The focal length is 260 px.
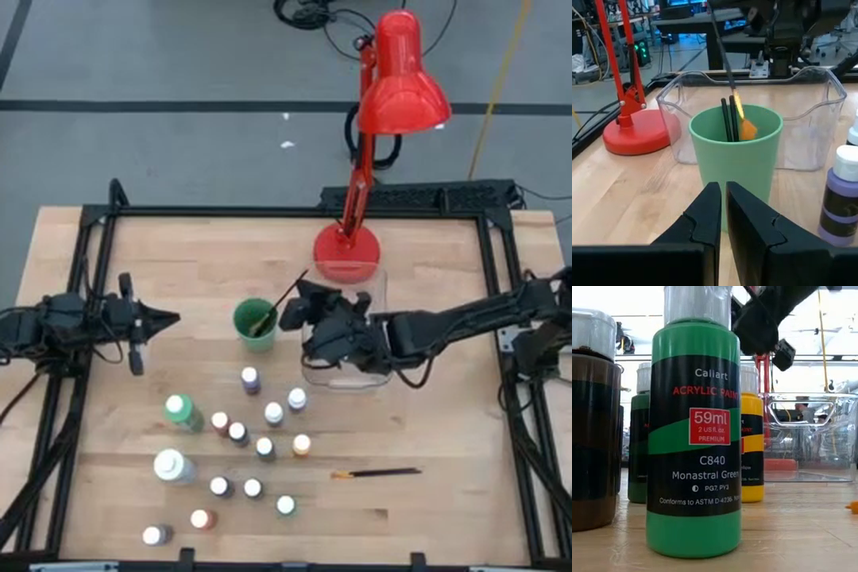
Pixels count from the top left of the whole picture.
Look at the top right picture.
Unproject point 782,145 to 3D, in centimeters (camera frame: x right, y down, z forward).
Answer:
(8.9, 0.4, 35.1)

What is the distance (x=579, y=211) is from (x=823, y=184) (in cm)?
32.5

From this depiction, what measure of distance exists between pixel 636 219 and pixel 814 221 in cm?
20.8

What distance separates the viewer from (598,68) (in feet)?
13.913

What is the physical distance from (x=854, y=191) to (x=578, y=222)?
12.25 inches

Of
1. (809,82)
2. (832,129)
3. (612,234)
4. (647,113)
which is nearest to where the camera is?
(612,234)

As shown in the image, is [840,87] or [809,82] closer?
[840,87]

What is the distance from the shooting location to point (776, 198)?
1.078 feet

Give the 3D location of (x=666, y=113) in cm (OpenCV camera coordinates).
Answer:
(-7.1, -4.2, 36.7)

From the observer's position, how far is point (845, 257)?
0.036 metres

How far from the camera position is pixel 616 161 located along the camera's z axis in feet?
1.411

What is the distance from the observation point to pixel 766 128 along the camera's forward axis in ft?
0.858

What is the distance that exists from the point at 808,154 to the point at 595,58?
4598mm

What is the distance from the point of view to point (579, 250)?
34mm

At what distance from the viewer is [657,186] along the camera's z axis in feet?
1.201

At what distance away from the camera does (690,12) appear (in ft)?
4.165

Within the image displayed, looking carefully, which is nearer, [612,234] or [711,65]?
[612,234]

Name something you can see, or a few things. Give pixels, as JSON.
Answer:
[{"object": "clear bin", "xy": [813, 119]}]
